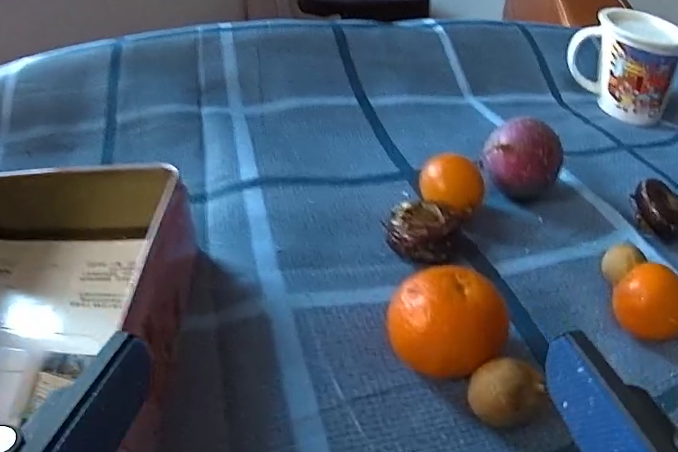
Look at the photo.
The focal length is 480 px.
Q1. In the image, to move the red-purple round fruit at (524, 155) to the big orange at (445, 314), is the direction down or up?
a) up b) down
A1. b

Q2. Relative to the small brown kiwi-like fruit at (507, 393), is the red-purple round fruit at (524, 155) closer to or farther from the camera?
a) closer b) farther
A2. b

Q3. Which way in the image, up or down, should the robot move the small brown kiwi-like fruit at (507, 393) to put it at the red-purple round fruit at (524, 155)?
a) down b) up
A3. b

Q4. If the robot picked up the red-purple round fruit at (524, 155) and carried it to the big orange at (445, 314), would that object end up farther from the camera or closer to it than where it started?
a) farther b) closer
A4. b

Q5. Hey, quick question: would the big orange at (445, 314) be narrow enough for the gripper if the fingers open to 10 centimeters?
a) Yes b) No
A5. a

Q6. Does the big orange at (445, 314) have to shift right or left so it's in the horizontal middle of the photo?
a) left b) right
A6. a

